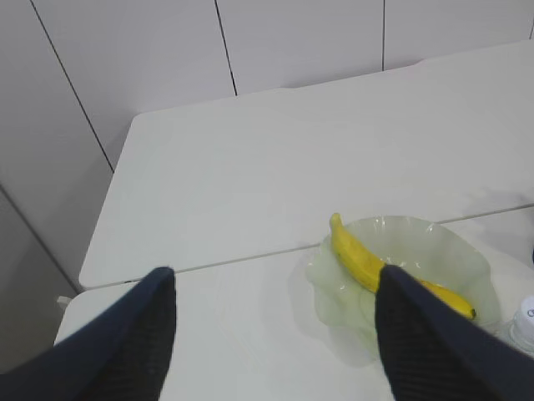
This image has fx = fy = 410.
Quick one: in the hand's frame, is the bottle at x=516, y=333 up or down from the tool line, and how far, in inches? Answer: 6 in down.
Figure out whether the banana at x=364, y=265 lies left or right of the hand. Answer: Right.
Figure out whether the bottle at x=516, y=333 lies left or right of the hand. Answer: Right.
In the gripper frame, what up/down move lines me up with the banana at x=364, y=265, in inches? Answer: 9 in down.
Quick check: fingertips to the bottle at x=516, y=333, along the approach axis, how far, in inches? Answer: About 6 in.
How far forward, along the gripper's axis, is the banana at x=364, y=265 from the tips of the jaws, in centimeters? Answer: About 37 cm.
